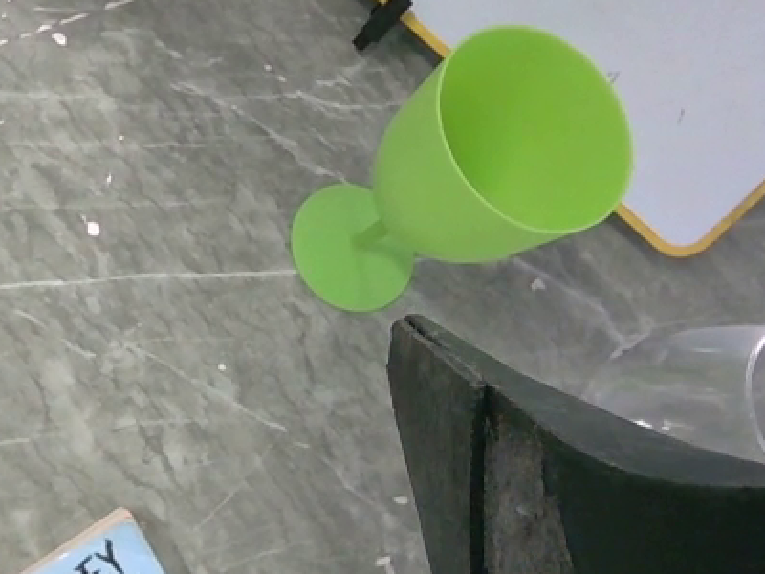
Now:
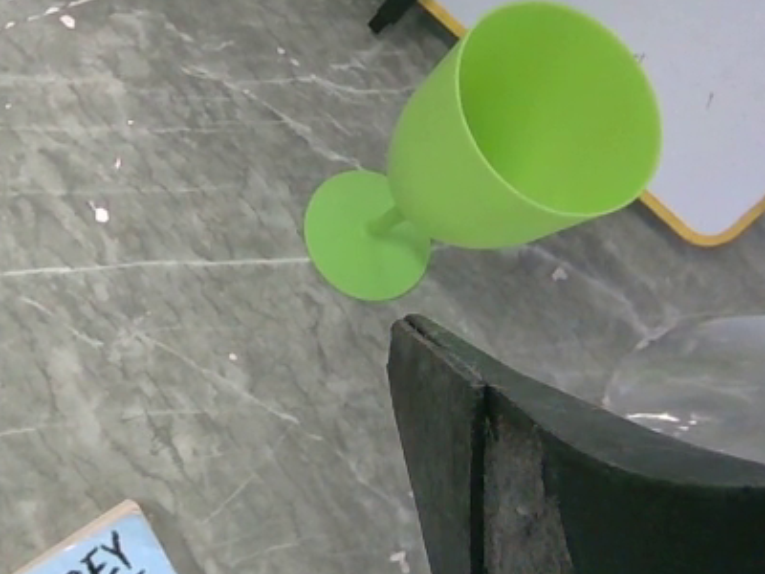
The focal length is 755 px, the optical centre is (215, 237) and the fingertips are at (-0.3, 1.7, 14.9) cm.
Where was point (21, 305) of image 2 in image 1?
[15, 317]
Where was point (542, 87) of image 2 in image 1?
[519, 107]
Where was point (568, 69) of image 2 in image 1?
[544, 91]
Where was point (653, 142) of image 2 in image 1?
[624, 160]
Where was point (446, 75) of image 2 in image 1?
[428, 97]
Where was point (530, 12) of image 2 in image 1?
[507, 37]
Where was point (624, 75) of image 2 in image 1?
[596, 97]
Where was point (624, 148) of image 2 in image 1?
[596, 166]
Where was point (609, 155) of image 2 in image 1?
[582, 174]
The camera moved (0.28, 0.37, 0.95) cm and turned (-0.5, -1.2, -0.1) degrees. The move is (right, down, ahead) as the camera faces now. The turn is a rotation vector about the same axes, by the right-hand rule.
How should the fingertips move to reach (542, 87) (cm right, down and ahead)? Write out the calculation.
Same point in image 1: (519, 107)
Lens distortion: small, but the point shifts too little to triangulate reliably
Depth ≈ 30.3 cm
Right of the camera = (x - centre x) · depth / focal length = (542 - 215) · 30.3 / 755 = 13.1 cm
Down from the camera = (y - centre y) · depth / focal length = (87 - 237) · 30.3 / 755 = -6.0 cm
Offset = (right, down, depth) - fingertips = (13.1, -6.0, 30.3) - (-0.3, 1.7, 14.9) = (13.4, -7.7, 15.4) cm
Between the fingers? no
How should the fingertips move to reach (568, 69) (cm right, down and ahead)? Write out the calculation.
Same point in image 1: (544, 91)
Lens distortion: small, but the point shifts too little to triangulate reliably
Depth ≈ 29.1 cm
Right of the camera ≈ 13.8 cm
Down from the camera ≈ -6.5 cm
Offset = (right, down, depth) - fingertips = (13.8, -6.5, 29.1) - (-0.3, 1.7, 14.9) = (14.1, -8.2, 14.2) cm
Between the fingers? no
